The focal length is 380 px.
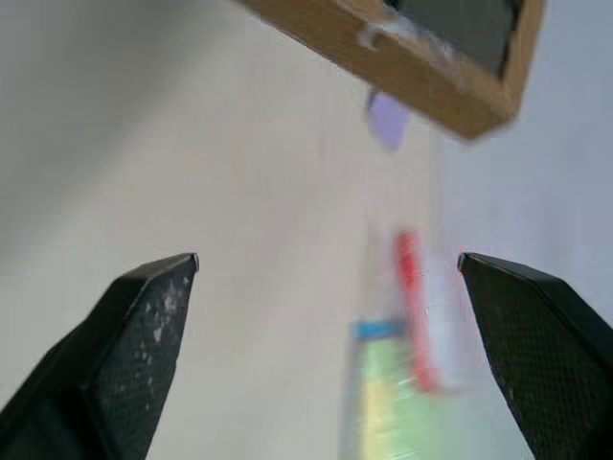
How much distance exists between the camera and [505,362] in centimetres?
8.0

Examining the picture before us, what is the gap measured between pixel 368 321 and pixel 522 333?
1.059ft

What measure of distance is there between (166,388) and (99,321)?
0.03m

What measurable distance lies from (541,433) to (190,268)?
8.2cm

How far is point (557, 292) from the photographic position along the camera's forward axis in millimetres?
69

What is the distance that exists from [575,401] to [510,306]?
0.02 metres

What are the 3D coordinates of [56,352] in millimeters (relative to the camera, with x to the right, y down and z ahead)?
(-39, 20, 58)

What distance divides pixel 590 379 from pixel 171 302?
0.08 m

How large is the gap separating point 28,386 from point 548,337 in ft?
0.28

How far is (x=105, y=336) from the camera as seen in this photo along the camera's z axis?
0.197 ft

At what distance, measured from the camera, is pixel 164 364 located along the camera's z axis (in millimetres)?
78

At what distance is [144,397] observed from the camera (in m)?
0.07

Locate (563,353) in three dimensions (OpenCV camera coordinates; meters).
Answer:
(0.043, 0.021, 0.063)

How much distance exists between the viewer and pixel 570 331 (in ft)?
0.20

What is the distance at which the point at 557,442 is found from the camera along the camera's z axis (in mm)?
64

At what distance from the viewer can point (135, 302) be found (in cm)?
6.7

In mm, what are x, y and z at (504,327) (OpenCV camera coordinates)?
(44, 22, 82)

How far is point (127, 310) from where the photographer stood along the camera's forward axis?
6.5 cm
